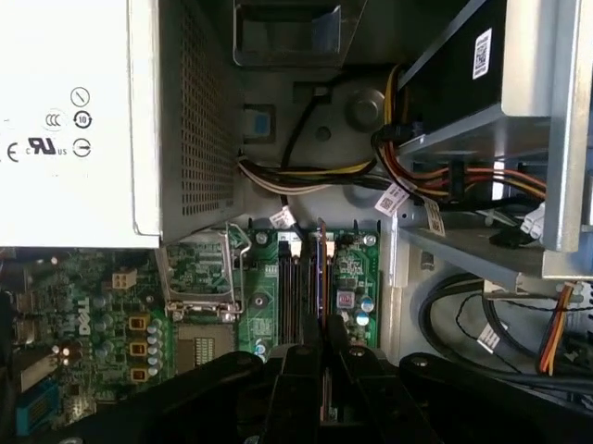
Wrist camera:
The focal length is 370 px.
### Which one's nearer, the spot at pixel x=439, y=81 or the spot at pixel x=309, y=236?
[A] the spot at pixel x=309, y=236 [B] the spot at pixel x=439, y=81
B

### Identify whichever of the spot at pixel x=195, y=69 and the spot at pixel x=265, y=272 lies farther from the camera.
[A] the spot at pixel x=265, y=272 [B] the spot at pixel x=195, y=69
A

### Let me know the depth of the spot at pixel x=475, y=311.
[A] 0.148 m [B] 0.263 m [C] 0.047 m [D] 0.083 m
B

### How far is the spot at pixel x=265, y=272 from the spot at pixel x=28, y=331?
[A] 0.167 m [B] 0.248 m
A

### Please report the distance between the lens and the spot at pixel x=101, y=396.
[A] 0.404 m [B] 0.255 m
B

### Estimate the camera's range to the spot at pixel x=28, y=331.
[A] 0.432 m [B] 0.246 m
B

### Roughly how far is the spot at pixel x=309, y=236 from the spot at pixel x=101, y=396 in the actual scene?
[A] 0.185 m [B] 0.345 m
A

